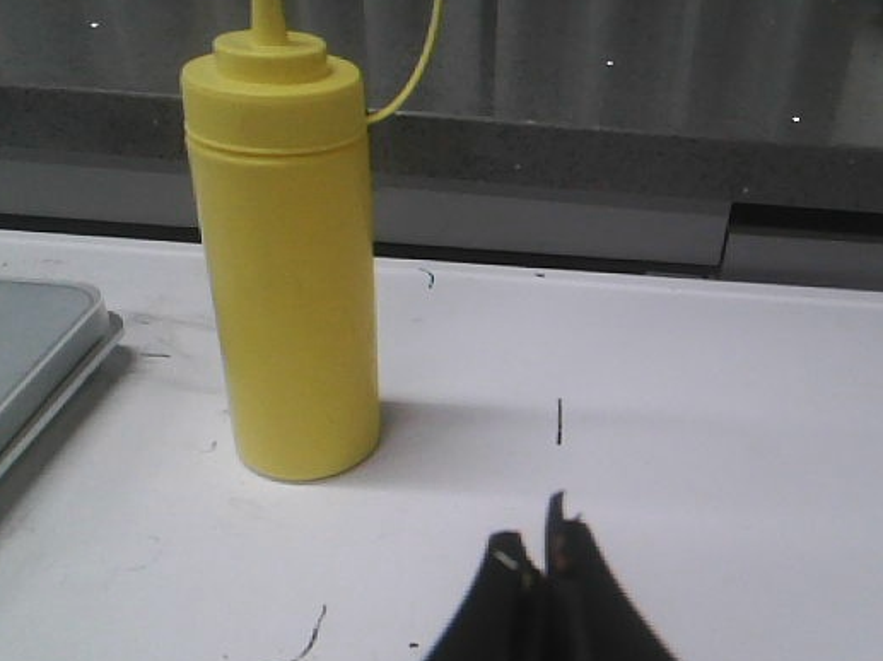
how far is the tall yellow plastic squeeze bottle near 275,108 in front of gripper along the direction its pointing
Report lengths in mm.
185 millimeters

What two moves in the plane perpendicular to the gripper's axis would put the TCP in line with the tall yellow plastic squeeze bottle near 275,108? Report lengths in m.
0.085 meters left, 0.052 meters up

